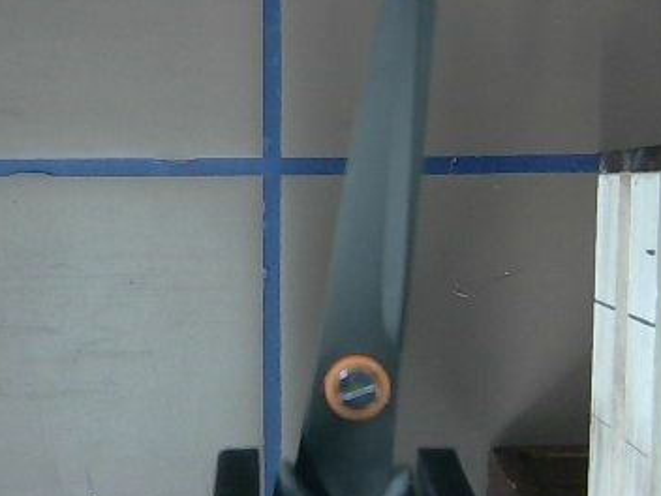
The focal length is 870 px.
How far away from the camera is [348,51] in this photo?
468 millimetres

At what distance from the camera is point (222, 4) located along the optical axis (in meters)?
0.460

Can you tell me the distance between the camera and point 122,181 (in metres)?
0.474

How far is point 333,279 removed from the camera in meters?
0.144

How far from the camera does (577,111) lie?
480 mm

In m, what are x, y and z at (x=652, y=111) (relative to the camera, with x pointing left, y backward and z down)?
(-0.175, -0.482, -0.075)

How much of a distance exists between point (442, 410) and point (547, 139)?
16.3cm

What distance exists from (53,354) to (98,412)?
0.042m

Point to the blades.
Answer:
[387,205]

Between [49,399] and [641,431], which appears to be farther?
[49,399]

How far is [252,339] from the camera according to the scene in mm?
494

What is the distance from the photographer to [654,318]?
0.331 meters

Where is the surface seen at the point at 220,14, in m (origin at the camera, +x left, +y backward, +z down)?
(0.059, -0.461, -0.127)

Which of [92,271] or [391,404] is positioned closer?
[391,404]

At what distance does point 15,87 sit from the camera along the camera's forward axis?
46.2 centimetres

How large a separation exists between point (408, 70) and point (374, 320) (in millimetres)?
41

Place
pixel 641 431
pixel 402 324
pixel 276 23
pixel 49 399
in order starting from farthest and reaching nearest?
pixel 49 399 → pixel 276 23 → pixel 641 431 → pixel 402 324

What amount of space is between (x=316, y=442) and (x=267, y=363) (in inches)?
13.99
